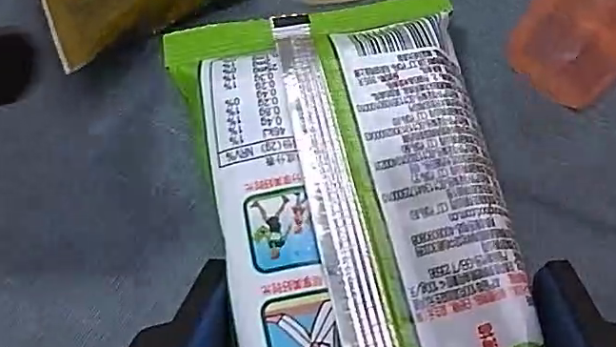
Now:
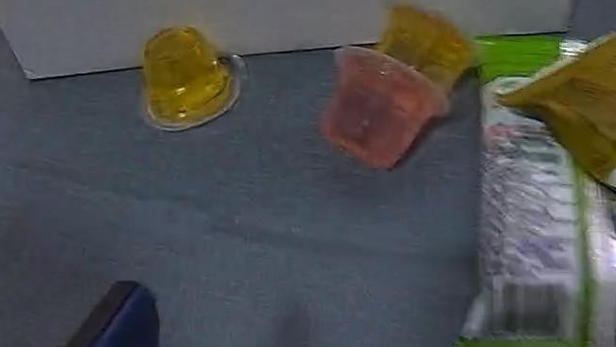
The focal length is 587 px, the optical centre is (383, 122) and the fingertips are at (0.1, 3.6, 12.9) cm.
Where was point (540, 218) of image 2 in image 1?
out of view
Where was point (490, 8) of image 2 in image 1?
out of view
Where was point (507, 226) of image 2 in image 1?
out of view
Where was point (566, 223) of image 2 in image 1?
out of view
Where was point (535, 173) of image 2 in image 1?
out of view
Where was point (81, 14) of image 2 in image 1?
out of view
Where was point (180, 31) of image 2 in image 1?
out of view
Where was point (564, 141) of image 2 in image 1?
out of view
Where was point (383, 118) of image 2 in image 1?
[587, 50]
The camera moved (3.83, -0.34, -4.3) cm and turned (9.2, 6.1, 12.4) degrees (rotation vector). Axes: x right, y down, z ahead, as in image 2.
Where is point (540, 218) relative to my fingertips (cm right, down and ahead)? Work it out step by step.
Same point in image 1: out of view, so can't triangulate
Depth by eye ~ 17.6 cm
Right of the camera ~ 4.9 cm
Down from the camera ~ 3.0 cm
From the fingertips = (right, down, depth) - fingertips = (4.9, 3.0, 17.6) - (0.1, 3.6, 12.9) = (4.8, -0.6, 4.7) cm
If I closed now, would that point be between the fingertips? no
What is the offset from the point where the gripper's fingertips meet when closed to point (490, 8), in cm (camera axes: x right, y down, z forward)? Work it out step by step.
Same point in image 1: out of view, so can't triangulate
Depth by eye ~ 25.4 cm
Right of the camera ~ 4.7 cm
Down from the camera ~ -5.1 cm
From the fingertips = (right, down, depth) - fingertips = (4.7, -5.1, 25.4) - (0.1, 3.6, 12.9) = (4.6, -8.7, 12.5) cm
If I closed now, would that point be between the fingertips? no
